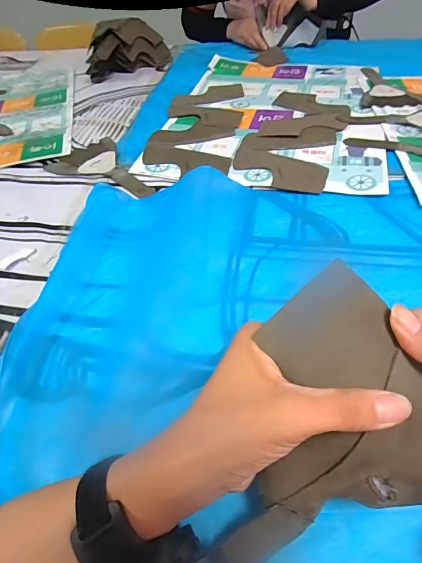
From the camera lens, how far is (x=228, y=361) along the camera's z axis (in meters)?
0.216

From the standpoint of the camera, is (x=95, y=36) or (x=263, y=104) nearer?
(x=263, y=104)

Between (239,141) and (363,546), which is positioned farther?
(239,141)

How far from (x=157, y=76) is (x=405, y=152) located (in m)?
0.647

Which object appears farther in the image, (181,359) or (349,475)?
(181,359)

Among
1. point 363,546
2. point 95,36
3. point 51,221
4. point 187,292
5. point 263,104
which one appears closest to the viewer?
point 363,546

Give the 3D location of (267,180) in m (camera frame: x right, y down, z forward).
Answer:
(0.084, -0.151, 0.552)

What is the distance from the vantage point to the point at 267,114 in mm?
703

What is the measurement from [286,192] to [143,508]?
1.449 feet

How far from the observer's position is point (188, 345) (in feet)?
1.203

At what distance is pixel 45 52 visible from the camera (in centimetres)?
111.5

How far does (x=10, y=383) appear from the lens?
0.335m

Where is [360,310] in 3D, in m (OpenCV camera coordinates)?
(0.084, 0.016, 0.210)

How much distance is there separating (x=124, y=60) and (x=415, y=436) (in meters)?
1.011

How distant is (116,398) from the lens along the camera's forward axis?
32.8 cm

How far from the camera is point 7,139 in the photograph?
73.1cm

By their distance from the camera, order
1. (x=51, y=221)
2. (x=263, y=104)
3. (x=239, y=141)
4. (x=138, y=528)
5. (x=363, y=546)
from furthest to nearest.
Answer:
(x=263, y=104) → (x=239, y=141) → (x=51, y=221) → (x=363, y=546) → (x=138, y=528)

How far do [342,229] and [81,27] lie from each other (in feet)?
3.552

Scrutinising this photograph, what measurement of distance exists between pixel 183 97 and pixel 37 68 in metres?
0.532

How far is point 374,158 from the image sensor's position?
0.561m

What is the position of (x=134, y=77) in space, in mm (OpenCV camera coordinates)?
(-192, -509, 924)

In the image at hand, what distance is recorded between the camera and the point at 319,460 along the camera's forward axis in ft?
0.693

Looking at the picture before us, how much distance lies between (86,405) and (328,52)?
1000mm
